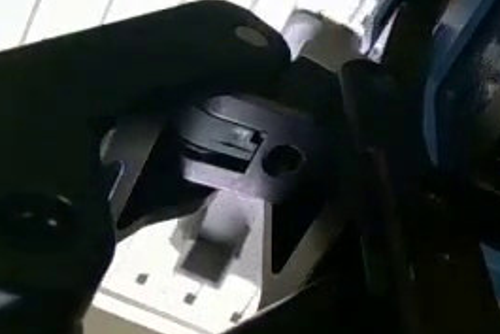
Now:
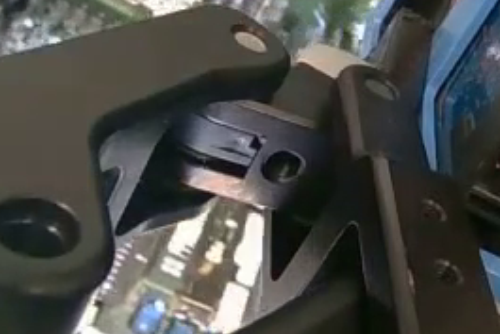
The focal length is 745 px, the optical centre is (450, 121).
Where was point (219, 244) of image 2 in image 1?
out of view
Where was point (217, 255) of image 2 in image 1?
hidden
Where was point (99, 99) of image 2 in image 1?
on the gripper
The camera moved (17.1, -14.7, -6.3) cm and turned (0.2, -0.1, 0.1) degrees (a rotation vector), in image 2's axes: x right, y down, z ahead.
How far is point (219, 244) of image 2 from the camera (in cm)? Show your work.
In image 1: out of view, so can't triangulate
Depth ~ 47.4 cm
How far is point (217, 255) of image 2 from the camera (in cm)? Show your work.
In image 1: hidden, so can't triangulate
Depth ~ 46.7 cm
